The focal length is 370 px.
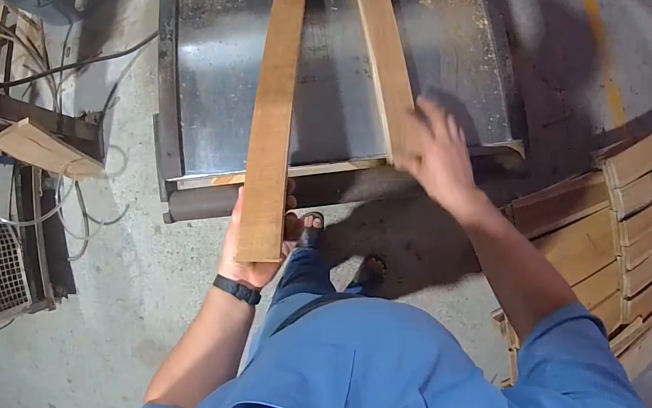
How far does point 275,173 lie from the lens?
1.485 ft

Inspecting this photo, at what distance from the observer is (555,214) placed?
1.166 meters

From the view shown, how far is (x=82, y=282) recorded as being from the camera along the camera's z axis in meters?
1.488

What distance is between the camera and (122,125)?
1.442m

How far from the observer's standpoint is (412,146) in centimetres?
55.4

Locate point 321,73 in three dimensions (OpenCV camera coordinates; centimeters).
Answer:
(-0.8, -22.8, 61.7)

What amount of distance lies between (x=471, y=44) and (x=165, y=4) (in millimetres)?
602

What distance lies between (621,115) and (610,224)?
2.768 feet

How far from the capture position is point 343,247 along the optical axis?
1484 millimetres

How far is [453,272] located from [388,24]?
3.932 ft

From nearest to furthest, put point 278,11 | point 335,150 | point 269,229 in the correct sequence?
point 269,229
point 278,11
point 335,150

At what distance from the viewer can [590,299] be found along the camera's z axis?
1210 millimetres

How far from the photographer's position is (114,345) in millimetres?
1533

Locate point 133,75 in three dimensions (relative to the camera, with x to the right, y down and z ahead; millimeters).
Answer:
(-863, -557, 1404)

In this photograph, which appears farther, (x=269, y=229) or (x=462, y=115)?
(x=462, y=115)

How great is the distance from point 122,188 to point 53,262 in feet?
1.656

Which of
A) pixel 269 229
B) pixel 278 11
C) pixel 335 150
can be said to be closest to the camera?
pixel 269 229

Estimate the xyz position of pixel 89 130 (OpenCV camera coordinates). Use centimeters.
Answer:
(-104.8, -30.3, 136.2)

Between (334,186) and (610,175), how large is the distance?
1275 millimetres

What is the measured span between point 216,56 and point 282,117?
0.803 ft

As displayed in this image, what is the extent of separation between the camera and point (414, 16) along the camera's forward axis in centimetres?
62.5
